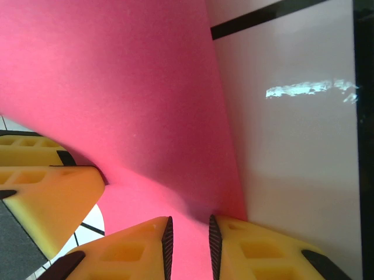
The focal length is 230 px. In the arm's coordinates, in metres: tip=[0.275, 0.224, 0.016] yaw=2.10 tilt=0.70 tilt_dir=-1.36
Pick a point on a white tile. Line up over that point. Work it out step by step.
White tile: at (292, 146)
Where the gripper would land: (199, 221)
Error right in the image ≈ 0.034 m
Error up in the image ≈ 0.038 m
Image right, in the arm's axes = (cos(yaw), sin(yaw)) = (cos(2.10), sin(2.10)) = (-0.505, 0.863)
Image up, in the arm's axes = (-sin(yaw), cos(yaw)) = (-0.863, -0.505)
Move = error right · image right + error up · image up = 0.034 · (-0.505, 0.863) + 0.038 · (-0.863, -0.505) = (-0.050, 0.010) m
Goal = tip + move = (0.275, 0.224) + (-0.050, 0.010) = (0.225, 0.234) m
Length of the move = √((-0.050)² + 0.010²) = 0.051 m
Lined up already (within 0.02 m)? 0.051 ≥ 0.02, so no
